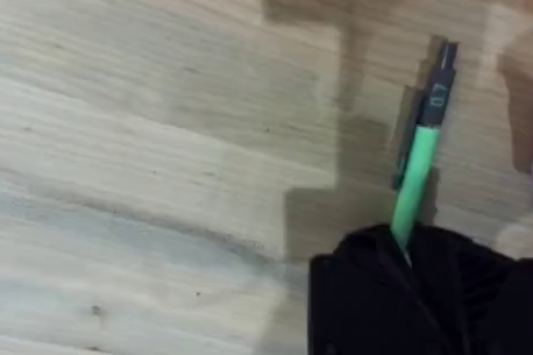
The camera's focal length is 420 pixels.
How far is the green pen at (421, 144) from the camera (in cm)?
19.1
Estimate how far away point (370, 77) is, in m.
0.176
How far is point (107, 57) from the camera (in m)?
0.167
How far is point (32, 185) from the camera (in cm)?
18.9
